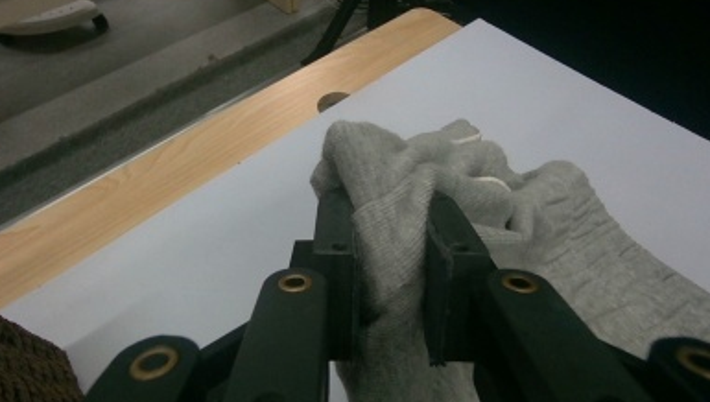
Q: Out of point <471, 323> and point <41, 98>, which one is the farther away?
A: point <41, 98>
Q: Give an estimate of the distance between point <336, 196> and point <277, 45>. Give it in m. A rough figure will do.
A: 1.6 m
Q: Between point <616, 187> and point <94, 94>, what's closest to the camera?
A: point <616, 187>
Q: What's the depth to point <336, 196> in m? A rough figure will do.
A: 0.1 m
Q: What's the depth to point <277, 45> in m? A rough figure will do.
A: 1.5 m
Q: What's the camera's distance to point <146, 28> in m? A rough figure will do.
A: 1.6 m
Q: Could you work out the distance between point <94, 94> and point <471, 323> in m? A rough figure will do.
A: 1.6 m
